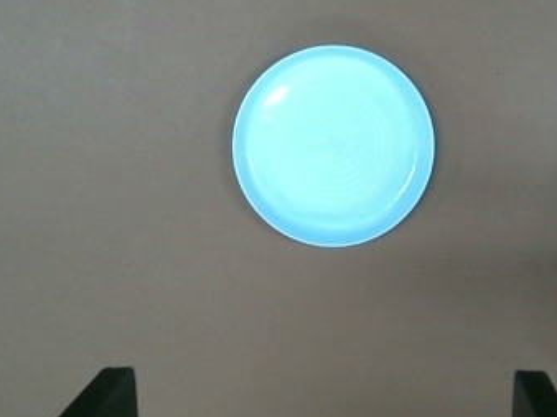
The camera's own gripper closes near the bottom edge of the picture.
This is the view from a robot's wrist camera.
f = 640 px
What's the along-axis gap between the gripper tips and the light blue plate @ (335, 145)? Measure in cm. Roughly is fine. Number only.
44

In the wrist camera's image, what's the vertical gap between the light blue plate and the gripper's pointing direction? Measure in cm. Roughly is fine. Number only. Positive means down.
-4

